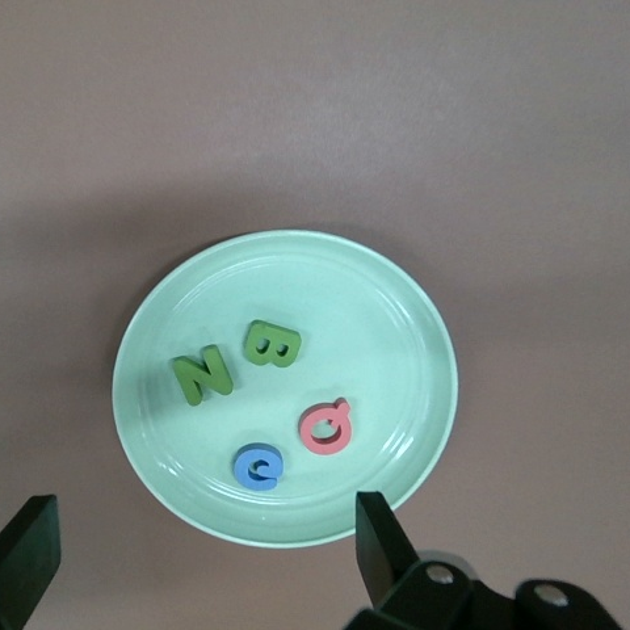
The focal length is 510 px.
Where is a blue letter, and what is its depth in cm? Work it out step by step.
Pixel: (260, 465)
Edge pixels: (232, 467), (282, 467)
Apparent size = 282 - 232 = 50 px
True size: about 3.2 cm
Depth = focal length * true size / apparent size = 510 * 3.2 / 50 = 32.6 cm
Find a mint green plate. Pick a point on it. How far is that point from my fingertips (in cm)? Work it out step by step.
Where the fingertips would meet: pixel (207, 502), depth: about 16.4 cm
Mint green plate: pixel (394, 327), depth: about 30.0 cm
Ahead = object depth - fingertip depth = 30.0 - 16.4 = 13.6 cm
Right of the fingertips: about 10.2 cm
Down from the fingertips: about -5.4 cm
Total distance = sqrt(ahead^2 + right^2 + down^2) = sqrt(13.6^2 + 10.2^2 + (-5.4)^2) = 17.8 cm
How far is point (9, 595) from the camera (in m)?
0.118
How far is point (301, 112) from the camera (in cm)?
27.5
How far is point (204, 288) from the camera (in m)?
0.294
